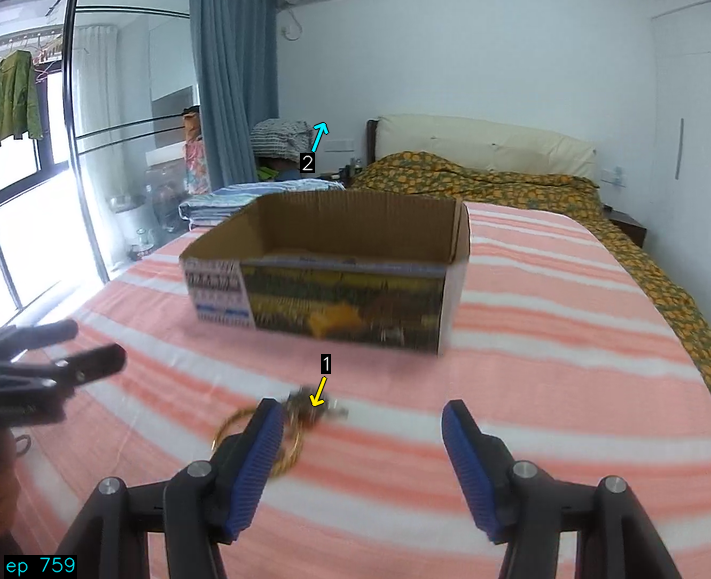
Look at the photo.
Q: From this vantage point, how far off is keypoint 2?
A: approximately 2.49 m
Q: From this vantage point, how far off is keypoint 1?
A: approximately 0.23 m
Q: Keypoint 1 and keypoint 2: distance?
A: approximately 2.70 m
